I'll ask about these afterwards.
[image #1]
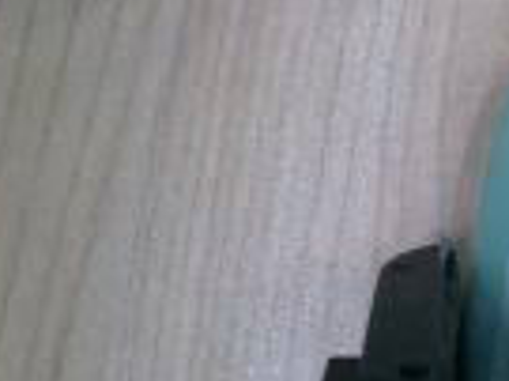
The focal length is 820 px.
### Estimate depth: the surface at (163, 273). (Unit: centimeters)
11.8

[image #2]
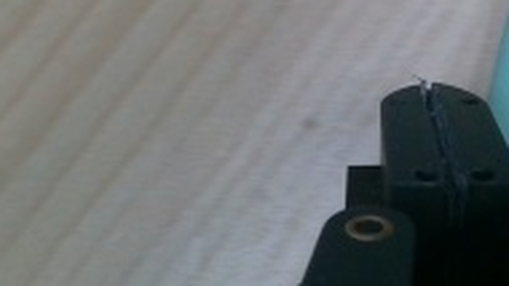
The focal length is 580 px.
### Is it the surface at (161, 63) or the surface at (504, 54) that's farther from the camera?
surface at (161, 63)

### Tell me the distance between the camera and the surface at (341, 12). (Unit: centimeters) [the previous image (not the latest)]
10.9

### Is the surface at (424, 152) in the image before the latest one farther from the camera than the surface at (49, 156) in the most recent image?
No.

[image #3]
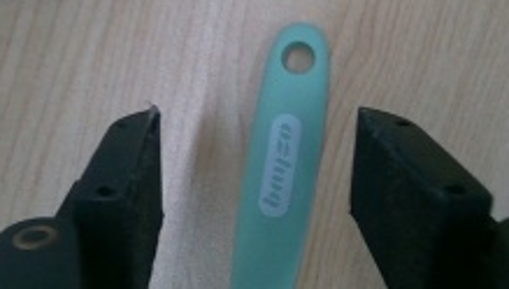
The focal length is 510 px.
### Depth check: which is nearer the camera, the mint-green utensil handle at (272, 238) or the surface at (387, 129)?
surface at (387, 129)

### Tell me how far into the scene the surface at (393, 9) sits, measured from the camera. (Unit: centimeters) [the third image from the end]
10.7

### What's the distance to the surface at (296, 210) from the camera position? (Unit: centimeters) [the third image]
12.6

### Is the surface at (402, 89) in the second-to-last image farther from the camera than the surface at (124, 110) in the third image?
No.

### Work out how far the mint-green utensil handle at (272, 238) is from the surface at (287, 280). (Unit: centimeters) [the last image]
1.1

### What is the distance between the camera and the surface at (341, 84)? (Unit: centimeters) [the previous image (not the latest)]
11.6

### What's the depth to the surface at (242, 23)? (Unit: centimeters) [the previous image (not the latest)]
12.4

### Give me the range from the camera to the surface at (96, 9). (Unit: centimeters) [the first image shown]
11.9

